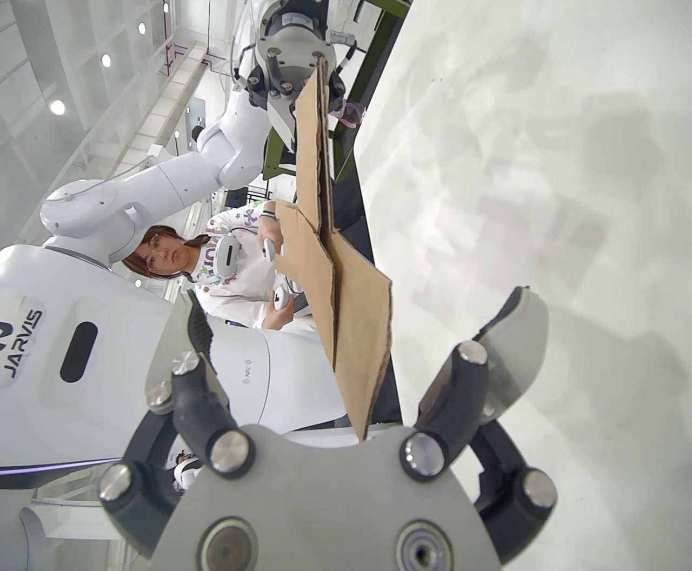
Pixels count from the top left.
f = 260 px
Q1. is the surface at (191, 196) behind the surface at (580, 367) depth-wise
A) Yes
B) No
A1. A)

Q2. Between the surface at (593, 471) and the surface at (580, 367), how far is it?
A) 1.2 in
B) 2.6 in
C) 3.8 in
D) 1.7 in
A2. B)

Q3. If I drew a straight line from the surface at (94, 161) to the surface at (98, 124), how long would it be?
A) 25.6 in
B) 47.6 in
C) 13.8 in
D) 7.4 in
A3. A)

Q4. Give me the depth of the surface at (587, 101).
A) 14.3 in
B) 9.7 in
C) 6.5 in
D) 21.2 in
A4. C)

